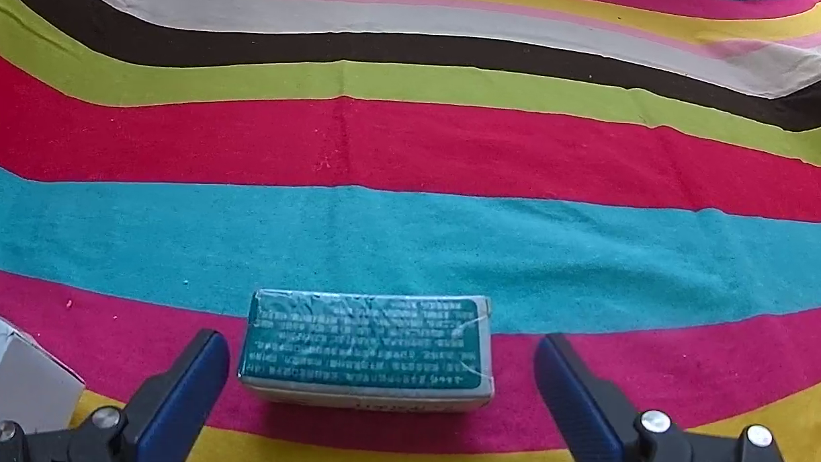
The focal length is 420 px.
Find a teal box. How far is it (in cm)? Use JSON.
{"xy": [370, 354], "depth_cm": 10.6}
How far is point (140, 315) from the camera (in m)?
0.142
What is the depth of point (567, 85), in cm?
23.7
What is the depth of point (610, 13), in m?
0.326
